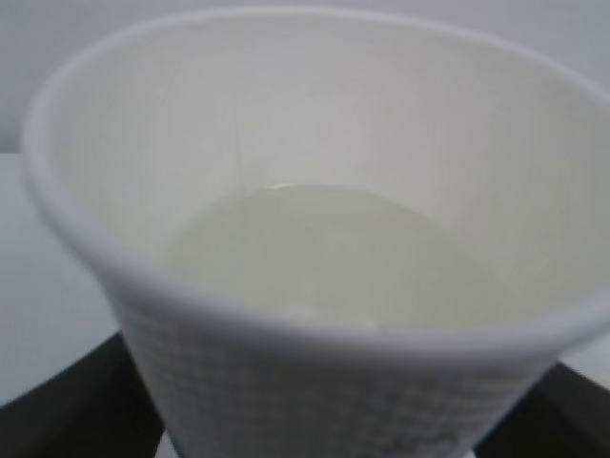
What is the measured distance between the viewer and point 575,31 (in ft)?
0.87

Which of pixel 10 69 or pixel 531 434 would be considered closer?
pixel 531 434

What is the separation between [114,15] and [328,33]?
0.19 meters

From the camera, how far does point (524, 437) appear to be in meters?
0.08

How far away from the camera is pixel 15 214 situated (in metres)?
0.23

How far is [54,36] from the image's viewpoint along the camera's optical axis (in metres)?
0.26

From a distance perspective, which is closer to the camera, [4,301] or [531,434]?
[531,434]

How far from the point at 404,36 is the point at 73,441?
9.9cm

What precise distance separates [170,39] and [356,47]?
0.04 metres

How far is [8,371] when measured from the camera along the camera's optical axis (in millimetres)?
158

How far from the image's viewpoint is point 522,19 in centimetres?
25.8

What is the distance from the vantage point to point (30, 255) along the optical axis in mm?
204

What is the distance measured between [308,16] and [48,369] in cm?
14.1

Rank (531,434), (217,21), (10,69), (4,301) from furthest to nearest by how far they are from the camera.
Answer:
(10,69)
(4,301)
(217,21)
(531,434)

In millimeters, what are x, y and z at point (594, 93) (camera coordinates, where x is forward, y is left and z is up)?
(289, -176, 73)

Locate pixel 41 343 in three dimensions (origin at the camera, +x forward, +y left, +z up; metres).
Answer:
(0.168, 0.094, -0.046)

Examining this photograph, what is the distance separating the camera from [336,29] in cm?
10.9

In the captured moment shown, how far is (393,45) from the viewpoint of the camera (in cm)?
10.9

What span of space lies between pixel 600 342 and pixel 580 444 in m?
0.14

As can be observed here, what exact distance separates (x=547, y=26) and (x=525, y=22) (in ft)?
0.04

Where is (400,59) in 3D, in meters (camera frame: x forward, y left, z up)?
(0.110, -0.022, 0.036)

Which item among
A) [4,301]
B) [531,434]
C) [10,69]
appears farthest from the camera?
[10,69]

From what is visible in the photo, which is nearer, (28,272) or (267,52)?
(267,52)
